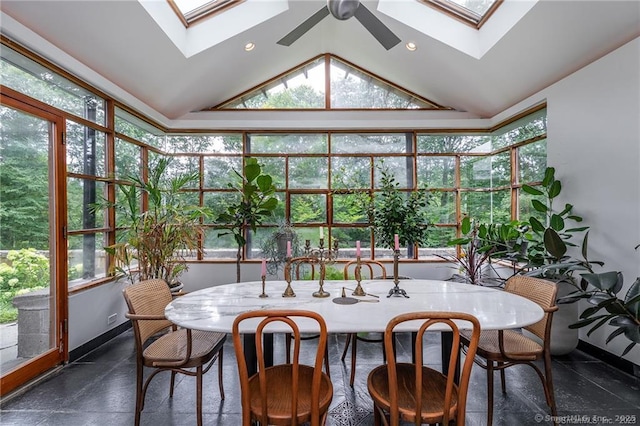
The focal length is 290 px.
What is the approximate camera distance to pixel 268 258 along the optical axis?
14.2ft

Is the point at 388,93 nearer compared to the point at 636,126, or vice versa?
the point at 636,126

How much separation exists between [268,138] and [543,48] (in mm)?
3561

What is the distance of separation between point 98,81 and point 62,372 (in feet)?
9.25

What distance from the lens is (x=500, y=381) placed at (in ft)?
8.00

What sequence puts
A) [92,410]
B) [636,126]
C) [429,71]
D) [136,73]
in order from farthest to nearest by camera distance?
[429,71], [136,73], [636,126], [92,410]

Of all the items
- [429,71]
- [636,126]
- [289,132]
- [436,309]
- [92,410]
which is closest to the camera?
[436,309]

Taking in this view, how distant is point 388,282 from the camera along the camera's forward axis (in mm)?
2447

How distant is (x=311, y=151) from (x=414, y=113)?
5.71 ft

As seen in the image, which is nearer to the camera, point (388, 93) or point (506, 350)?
point (506, 350)

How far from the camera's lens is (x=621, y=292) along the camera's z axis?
2631 mm

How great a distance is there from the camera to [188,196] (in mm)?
4605

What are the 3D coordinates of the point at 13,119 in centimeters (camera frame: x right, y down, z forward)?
(-244, -74, 231)

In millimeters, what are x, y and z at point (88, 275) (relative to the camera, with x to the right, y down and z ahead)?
(-2457, 663, 3078)

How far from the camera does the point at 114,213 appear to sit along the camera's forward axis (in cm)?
346

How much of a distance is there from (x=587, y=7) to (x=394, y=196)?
2505 mm

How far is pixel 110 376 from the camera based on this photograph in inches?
100.0

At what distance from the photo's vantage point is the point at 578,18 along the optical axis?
2.50 m

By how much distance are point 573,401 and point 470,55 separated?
3.45 meters

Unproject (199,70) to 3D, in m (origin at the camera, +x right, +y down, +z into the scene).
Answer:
(-1.49, -1.76, 3.59)

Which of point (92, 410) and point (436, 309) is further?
point (92, 410)

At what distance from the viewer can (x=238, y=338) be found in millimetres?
1345

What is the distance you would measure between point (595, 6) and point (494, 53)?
91 centimetres
